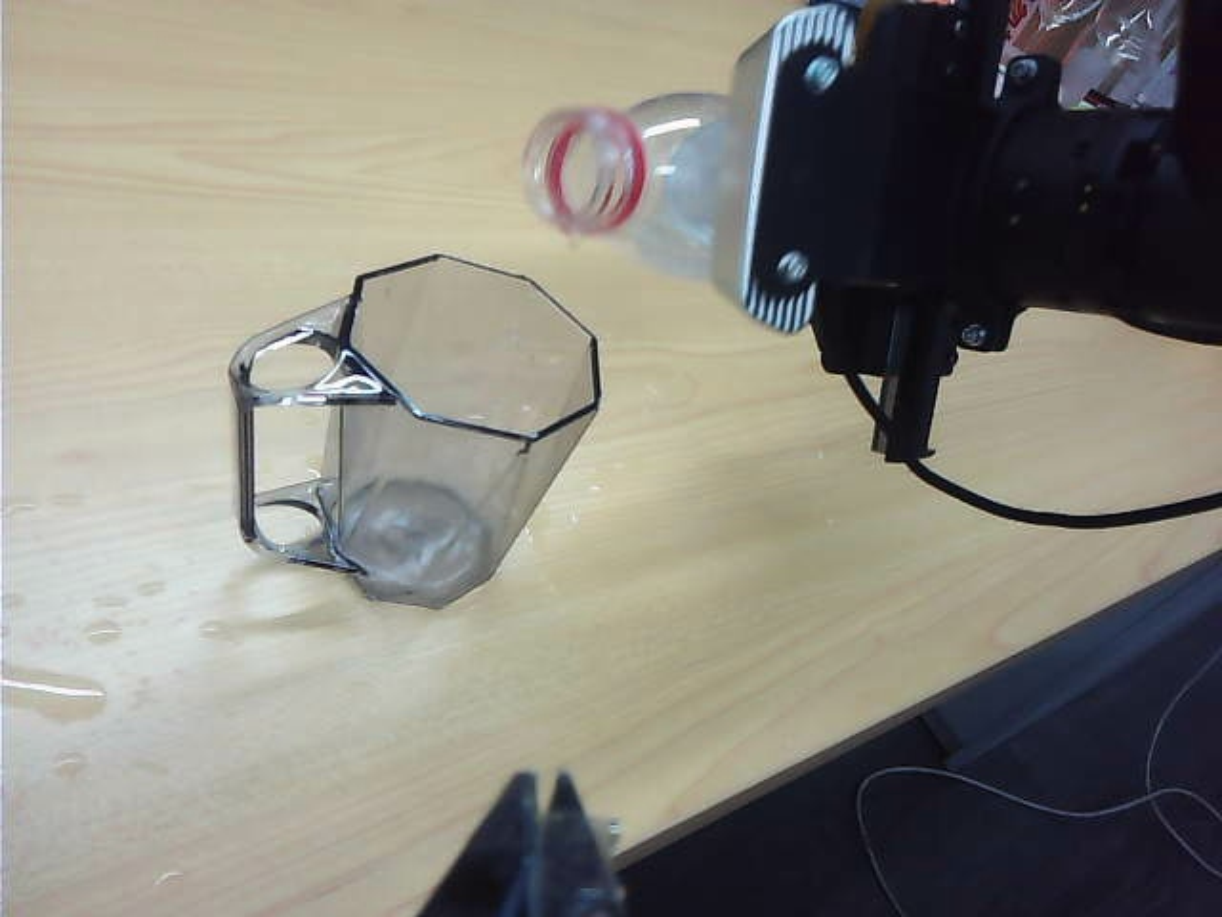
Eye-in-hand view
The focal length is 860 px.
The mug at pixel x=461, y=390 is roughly 9.9cm across.
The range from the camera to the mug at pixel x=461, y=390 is 31.5cm.
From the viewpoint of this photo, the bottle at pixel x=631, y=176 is 25.3cm away.
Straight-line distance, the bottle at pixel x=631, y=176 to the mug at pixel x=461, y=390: 10.4cm.
